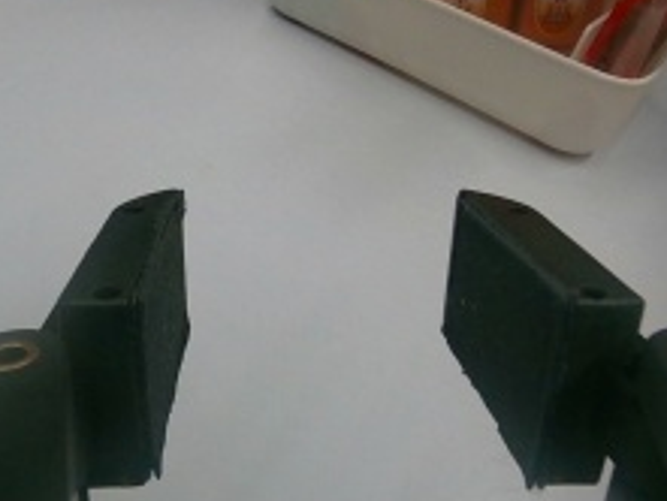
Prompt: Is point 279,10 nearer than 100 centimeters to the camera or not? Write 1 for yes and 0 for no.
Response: 1

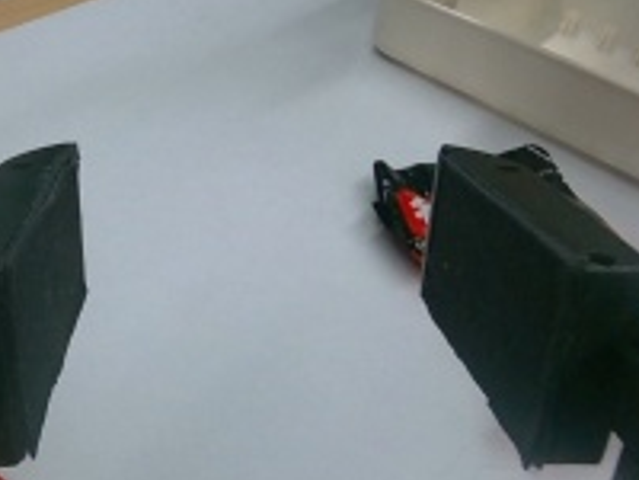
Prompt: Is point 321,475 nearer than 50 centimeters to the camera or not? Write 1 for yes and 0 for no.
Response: 1

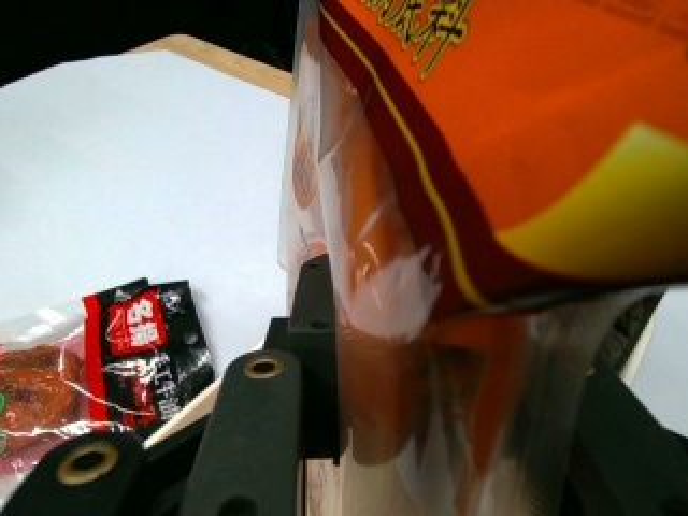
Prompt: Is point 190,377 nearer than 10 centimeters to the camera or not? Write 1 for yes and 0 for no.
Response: 0

